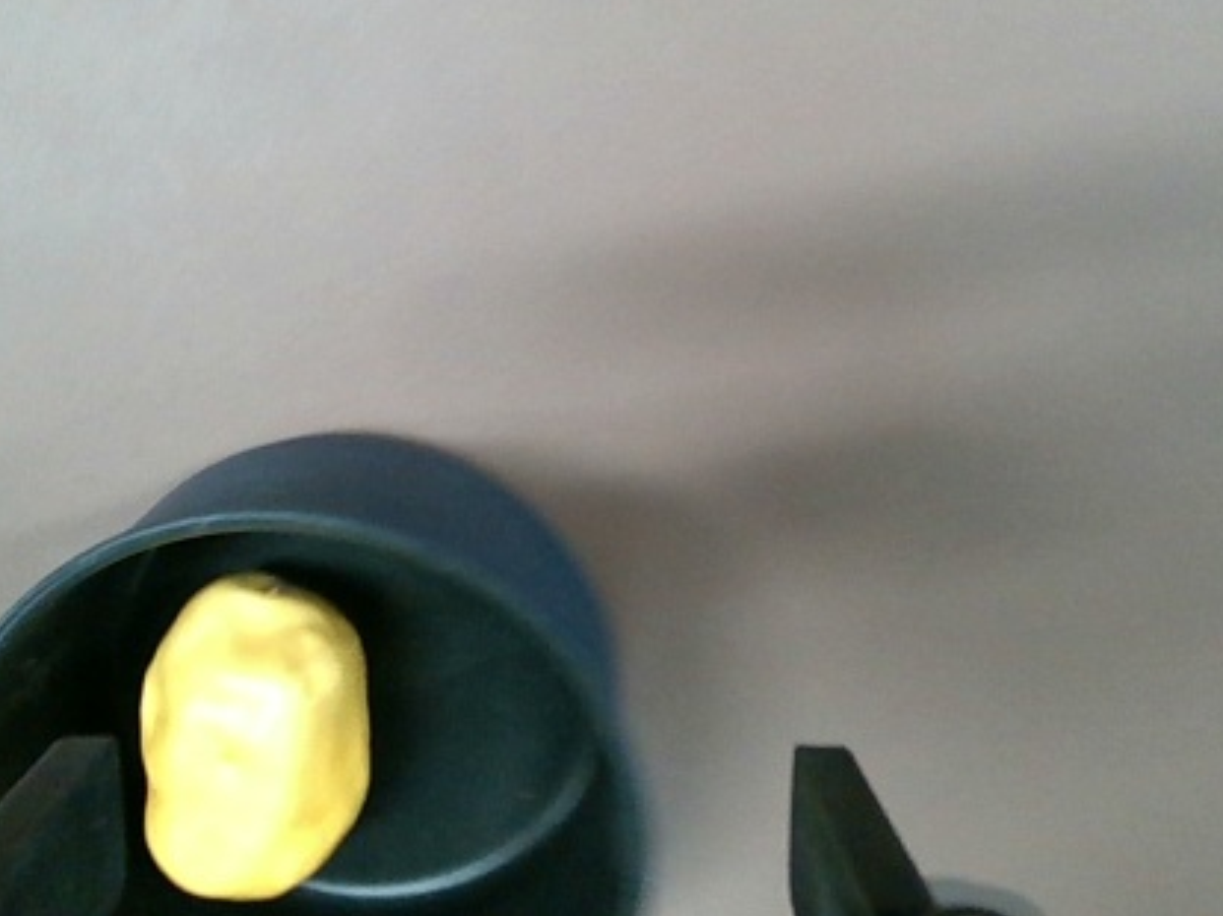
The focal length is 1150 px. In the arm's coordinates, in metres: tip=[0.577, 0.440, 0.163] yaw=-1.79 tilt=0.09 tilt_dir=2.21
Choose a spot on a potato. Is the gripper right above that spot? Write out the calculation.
Potato: pixel (258, 737)
Going straight down, the gripper lands at: (532, 455)
Gap right in the picture ≈ -0.065 m
Gap up in the picture ≈ -0.057 m
Picture right, in the arm's axes = (cos(yaw), sin(yaw)) = (cos(-1.79), sin(-1.79)) = (-0.217, -0.976)
Picture up, in the arm's axes = (-sin(yaw), cos(yaw)) = (0.976, -0.217)
Move = gap right × picture right + gap up × picture up = -0.065 × (-0.217, -0.976) + (-0.057) × (0.976, -0.217) = (-0.042, 0.076) m
New position = tip + move = (0.577, 0.440) + (-0.042, 0.076) = (0.535, 0.516) m
Distance to move = √((-0.042)² + 0.076²) = 0.087 m
Lined up (within 0.02 m)? 0.087 ≥ 0.02, so no
